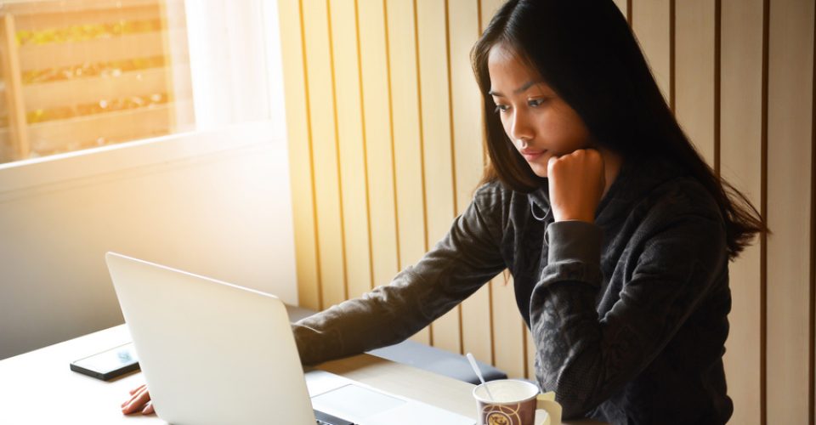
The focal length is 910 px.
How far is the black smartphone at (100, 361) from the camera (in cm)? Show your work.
Opposite edges: (71, 370), (134, 349)
Physical span parallel to the image plane ≈ 12.4 cm
Apparent span = √((134 − 71)² + (370 − 349)²) = 66 px
Distance from the camera = focal length × physical span ÷ apparent span = 910 × 12.4 ÷ 66 = 171.0 cm
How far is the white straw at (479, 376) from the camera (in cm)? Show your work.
Opposite edges: (467, 353), (493, 401)
Physical span parallel to the image plane ≈ 7.1 cm
Apparent span = √((493 − 467)² + (401 − 353)²) = 55 px
Distance from the camera = focal length × physical span ÷ apparent span = 910 × 7.1 ÷ 55 = 117.5 cm
